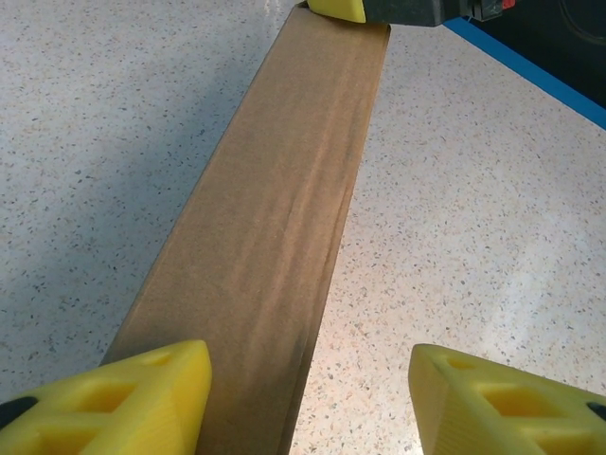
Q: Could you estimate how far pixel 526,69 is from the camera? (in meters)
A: 0.520 m.
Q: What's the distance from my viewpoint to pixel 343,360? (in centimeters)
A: Roughly 26.5 cm from the viewpoint.
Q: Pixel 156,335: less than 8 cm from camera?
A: no
